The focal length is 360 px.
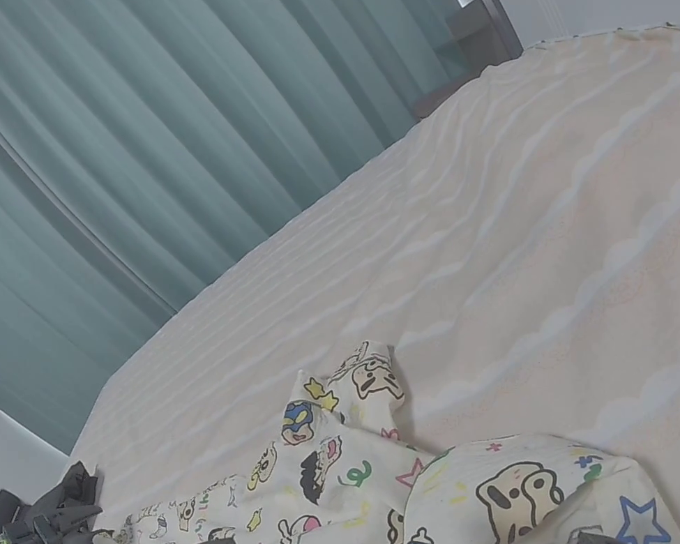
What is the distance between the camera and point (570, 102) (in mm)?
291

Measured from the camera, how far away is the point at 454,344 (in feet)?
0.883

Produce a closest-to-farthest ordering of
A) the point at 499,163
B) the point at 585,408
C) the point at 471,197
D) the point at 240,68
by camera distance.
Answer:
the point at 585,408 → the point at 499,163 → the point at 471,197 → the point at 240,68

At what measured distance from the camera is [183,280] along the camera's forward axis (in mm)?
1589

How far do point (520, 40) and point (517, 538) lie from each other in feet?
3.837

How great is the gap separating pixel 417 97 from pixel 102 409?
1621 mm

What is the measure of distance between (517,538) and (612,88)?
35.5 cm

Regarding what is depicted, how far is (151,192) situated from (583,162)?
1537mm

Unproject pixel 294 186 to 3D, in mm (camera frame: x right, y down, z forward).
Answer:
(-179, -336, 1453)

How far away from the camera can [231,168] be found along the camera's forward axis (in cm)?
141.3

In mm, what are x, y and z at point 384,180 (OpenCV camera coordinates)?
(93, -198, 791)

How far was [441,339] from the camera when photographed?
28.4 cm

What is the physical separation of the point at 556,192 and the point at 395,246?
0.254m

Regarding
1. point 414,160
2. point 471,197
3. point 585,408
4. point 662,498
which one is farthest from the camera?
point 414,160

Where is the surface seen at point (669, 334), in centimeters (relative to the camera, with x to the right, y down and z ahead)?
(16.3, 2.2, 13.5)

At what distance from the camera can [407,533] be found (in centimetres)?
15.4

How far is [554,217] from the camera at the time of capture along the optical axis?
0.800ft

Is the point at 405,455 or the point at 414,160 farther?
the point at 414,160

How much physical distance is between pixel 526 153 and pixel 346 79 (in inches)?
46.65

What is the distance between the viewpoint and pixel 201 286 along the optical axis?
1609mm

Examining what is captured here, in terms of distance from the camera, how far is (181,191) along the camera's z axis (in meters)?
1.437

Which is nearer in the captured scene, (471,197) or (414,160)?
(471,197)
